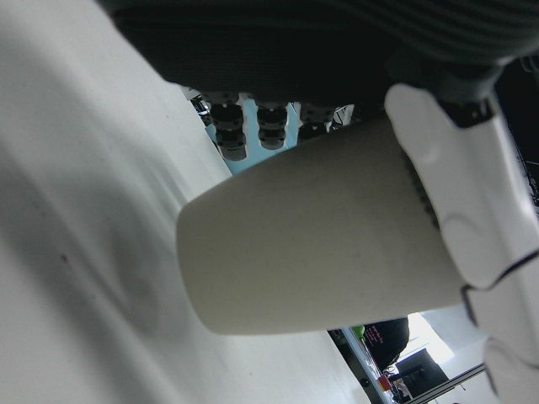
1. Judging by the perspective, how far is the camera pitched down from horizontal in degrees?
4°.
